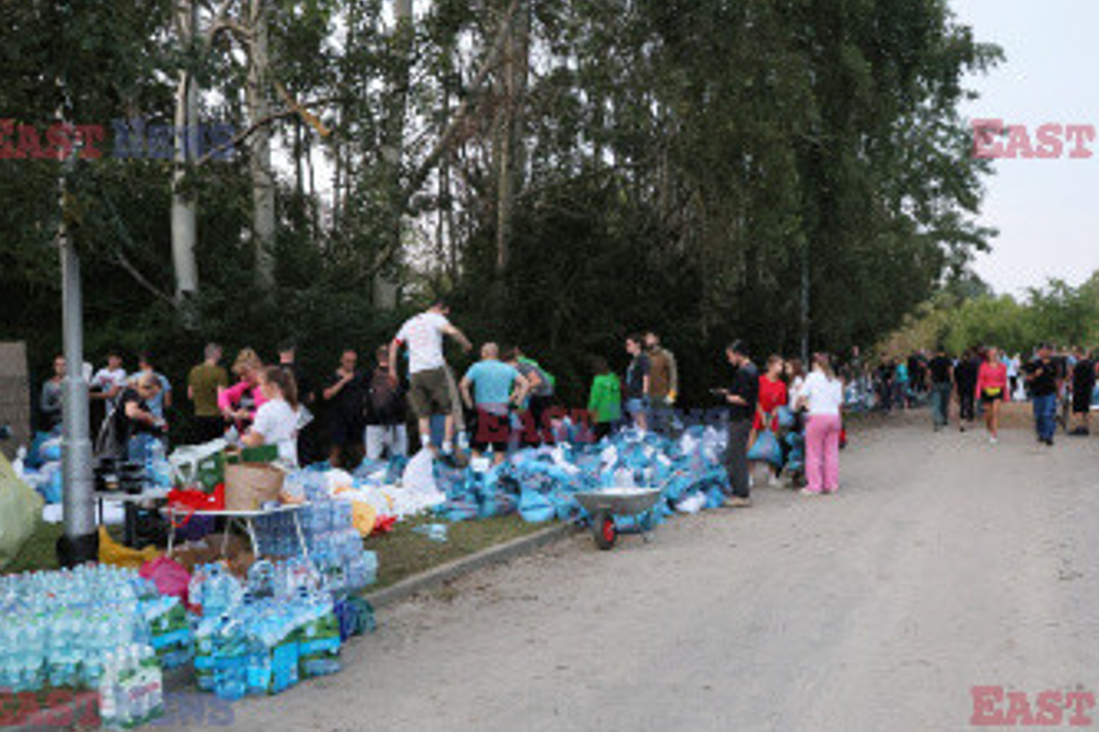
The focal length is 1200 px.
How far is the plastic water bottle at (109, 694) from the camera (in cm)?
602.3
